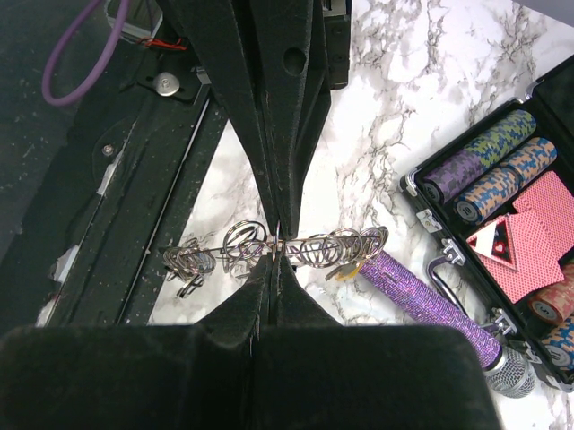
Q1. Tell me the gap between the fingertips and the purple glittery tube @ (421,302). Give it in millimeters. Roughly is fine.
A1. Around 278 mm

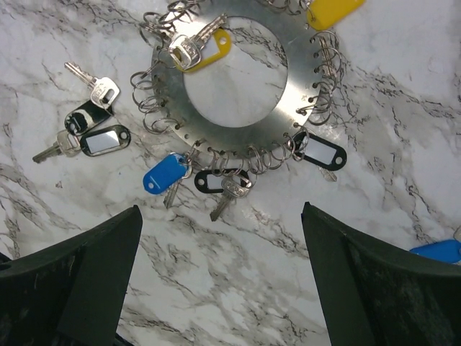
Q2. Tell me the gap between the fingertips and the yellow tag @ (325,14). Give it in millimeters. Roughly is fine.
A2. Around 173 mm

